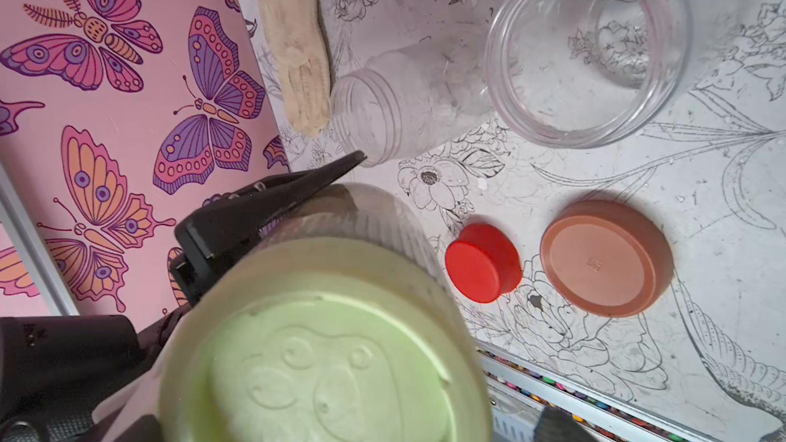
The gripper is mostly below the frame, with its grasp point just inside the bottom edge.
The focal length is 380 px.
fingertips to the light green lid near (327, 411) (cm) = 1.3
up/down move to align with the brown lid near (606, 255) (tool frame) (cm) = 5.7 down
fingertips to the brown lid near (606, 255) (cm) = 25.8
